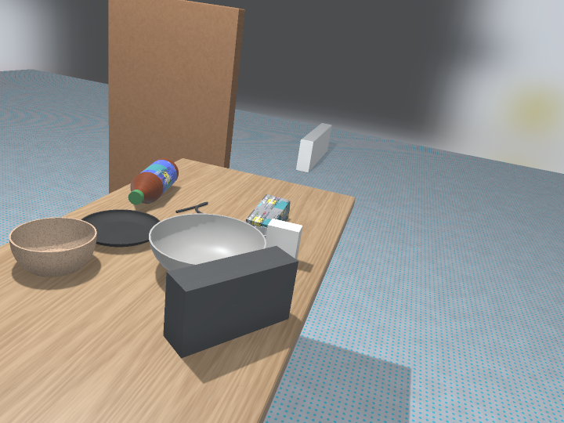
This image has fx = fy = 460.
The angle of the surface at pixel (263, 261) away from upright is 90°.
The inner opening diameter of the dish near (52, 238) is 12 cm.
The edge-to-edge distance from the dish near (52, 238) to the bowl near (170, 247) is 8 cm.
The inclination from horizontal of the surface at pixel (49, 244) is 57°.
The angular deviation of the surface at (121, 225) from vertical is 90°.
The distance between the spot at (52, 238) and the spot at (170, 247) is 20 cm.
